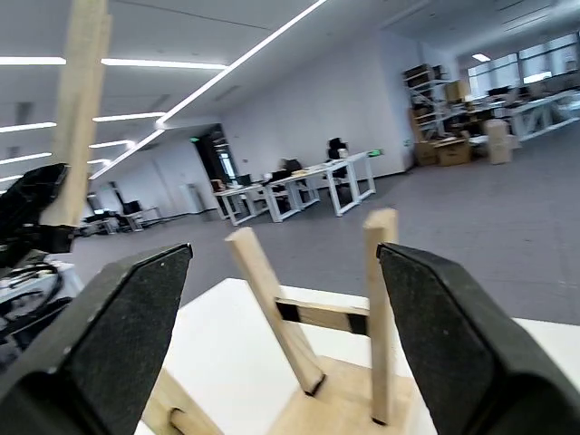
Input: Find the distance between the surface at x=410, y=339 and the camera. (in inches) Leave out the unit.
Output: 3.1
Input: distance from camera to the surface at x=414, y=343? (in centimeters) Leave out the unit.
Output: 7.6
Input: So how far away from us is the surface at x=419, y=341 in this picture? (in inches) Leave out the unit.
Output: 2.9
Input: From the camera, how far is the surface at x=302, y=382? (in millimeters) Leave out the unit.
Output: 353
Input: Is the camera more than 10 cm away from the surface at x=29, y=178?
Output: yes
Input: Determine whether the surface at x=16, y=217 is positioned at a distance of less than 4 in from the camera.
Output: no
